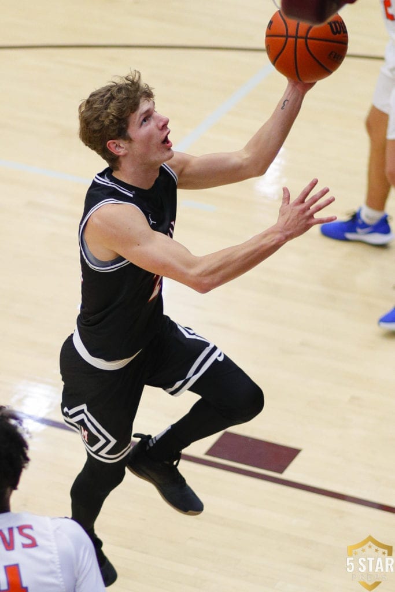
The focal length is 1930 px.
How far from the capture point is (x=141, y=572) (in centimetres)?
743

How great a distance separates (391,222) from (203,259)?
6804 millimetres

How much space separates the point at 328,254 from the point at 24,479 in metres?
4.46

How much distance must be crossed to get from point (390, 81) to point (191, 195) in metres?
2.41

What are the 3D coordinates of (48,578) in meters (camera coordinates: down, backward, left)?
(0.64, -4.39, 0.34)

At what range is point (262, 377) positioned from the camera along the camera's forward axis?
991cm

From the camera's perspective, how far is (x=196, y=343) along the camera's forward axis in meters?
7.49

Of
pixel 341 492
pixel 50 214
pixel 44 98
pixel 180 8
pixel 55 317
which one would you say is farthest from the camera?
pixel 180 8

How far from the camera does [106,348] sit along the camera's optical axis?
6895mm

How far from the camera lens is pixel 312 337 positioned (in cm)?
1067

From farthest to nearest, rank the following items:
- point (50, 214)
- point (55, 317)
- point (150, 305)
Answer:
point (50, 214) > point (55, 317) > point (150, 305)

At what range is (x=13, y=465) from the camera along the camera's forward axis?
452 centimetres

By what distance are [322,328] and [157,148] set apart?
14.1 ft

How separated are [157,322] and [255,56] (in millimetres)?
11382

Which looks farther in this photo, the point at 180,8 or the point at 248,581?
the point at 180,8

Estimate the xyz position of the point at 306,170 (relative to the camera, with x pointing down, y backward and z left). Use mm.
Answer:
(-924, -14180, -803)

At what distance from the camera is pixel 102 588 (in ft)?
15.2

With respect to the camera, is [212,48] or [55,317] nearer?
[55,317]

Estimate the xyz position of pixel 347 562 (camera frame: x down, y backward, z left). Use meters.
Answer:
(1.05, -7.58, -0.59)

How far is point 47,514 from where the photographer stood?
26.0ft

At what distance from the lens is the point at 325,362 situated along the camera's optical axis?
10.2 meters

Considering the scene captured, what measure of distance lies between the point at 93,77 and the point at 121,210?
34.5 feet
